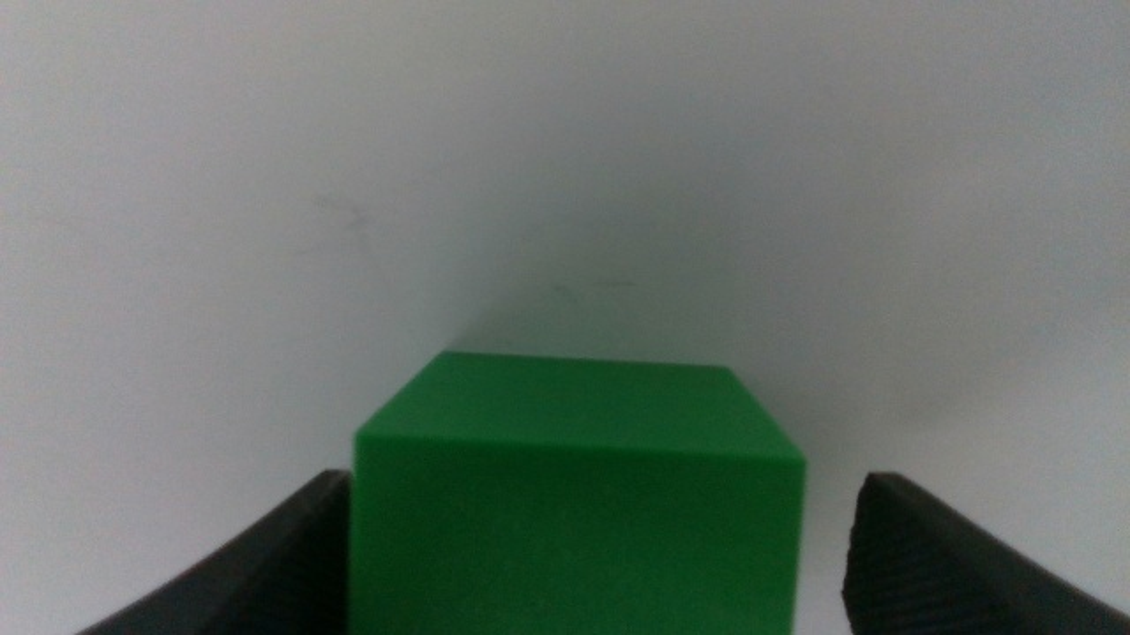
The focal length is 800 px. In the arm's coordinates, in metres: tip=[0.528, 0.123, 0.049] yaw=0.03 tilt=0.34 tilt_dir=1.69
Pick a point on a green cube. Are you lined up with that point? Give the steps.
Green cube: pixel (581, 494)
Where the gripper would land: (602, 536)
Error right in the picture ≈ -0.003 m
Error up in the picture ≈ 0.014 m
Picture right, in the arm's axes = (cos(yaw), sin(yaw)) = (cos(0.03), sin(0.03)) = (1.000, 0.030)
Picture up, in the arm's axes = (-sin(yaw), cos(yaw)) = (-0.030, 1.000)
Move = error right × picture right + error up × picture up = -0.003 × (1.000, 0.030) + 0.014 × (-0.030, 1.000) = (-0.003, 0.014) m
New position = tip + move = (0.528, 0.123) + (-0.003, 0.014) = (0.525, 0.137) m
Length of the move = √((-0.003)² + 0.014²) = 0.014 m
Lined up (within 0.02 m)? 0.014 < 0.02, so yes
